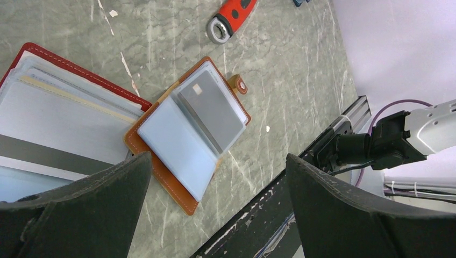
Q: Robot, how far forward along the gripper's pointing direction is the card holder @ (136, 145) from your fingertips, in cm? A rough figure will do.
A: About 3 cm.
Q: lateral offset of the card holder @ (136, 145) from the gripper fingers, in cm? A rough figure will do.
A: Left by 7 cm.
